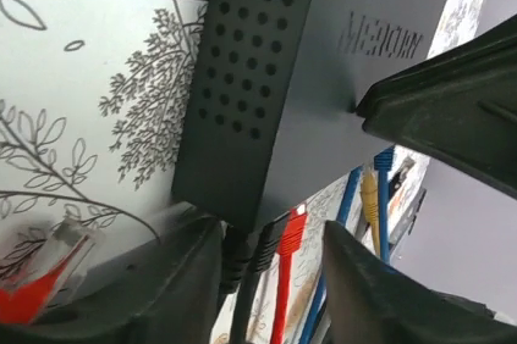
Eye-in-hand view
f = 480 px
<question>fingers to the yellow plug @ <370, 179> how far
Report lengths in cm. Reply in plain English.</question>
<answer>It's 16.5 centimetres.</answer>
